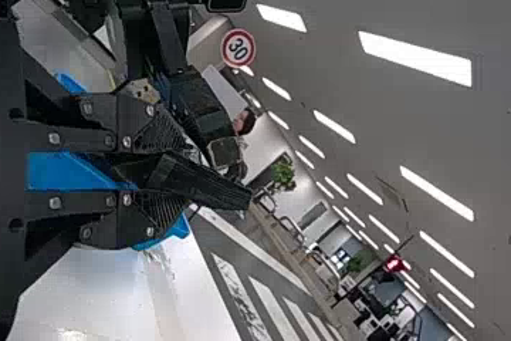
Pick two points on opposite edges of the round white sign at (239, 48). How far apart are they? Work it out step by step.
Physical span: about 41.6 cm
Edge pixels: (220, 48), (254, 48)
Span in pixels = 254 - 220 = 34 px
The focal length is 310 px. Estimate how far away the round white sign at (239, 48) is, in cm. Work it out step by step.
Distance = focal length * physical span / span in pixels = 310 * 41.6 / 34 = 379.3 cm
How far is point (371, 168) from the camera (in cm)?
569.5
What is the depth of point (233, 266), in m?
3.627
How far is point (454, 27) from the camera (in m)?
2.246
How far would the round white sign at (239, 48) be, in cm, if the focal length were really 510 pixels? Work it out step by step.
Distance = focal length * physical span / span in pixels = 510 * 41.6 / 34 = 624.0 cm
